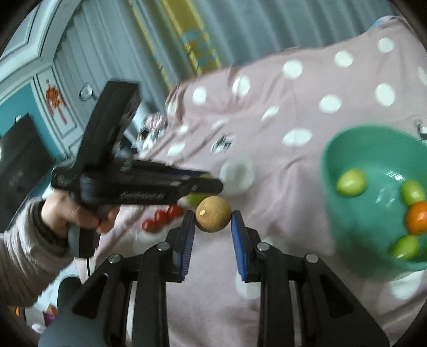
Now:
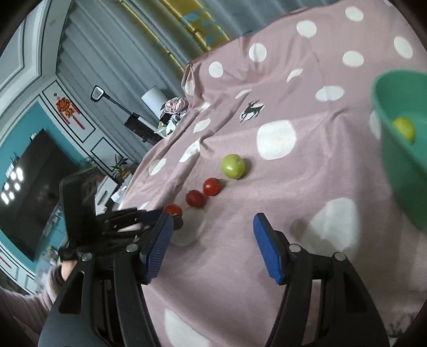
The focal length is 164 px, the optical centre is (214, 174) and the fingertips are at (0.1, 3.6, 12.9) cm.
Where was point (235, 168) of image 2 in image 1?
[196, 197]
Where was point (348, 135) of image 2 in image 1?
[299, 183]
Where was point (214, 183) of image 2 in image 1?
[178, 207]
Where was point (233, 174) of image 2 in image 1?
[194, 202]
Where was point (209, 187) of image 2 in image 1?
[173, 209]
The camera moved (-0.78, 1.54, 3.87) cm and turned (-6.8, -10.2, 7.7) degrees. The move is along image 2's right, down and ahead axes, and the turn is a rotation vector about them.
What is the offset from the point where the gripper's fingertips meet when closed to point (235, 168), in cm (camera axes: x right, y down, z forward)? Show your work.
Same point in image 1: (196, 197)
Lens distortion: small
Corrected for the turn = (196, 197) rotated by (6.8, 10.2, -7.7) degrees = (227, 178)
Shift in y = 178 − 168 = 10 px
Pixels from centre = 178 − 174 = 4 px
Depth = (focal length × move down − pixels from centre × move ahead) / shift = (164 × 1.54 − 4 × 3.87) / 10 = (252.56 − 15.48) / 10 = 237.08 / 10 = 23.7 cm
Right of the camera = (x − centre x) × depth / focal length = (235 − 214) × 23.7 / 164 = 3.0 cm
Down from the camera = (y − centre y) × depth / focal length = (168 − 174) × 23.7 / 164 = -0.9 cm
Offset = (right, down, depth) − fingertips = (3.0, -0.9, 23.7) − (0.1, 3.6, 12.9) = (2.9, -4.5, 10.8) cm
Would the fingertips close on that exact spot? no
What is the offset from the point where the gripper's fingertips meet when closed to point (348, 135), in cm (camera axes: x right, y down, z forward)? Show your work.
Same point in image 1: (299, 183)
Lens distortion: too large to triangulate
Estimated depth ≈ 13.5 cm
Right of the camera ≈ 15.2 cm
Down from the camera ≈ -4.4 cm
Offset = (right, down, depth) − fingertips = (15.2, -4.4, 13.5) − (0.1, 3.6, 12.9) = (15.1, -8.0, 0.6) cm
Would the fingertips close on that exact spot? no
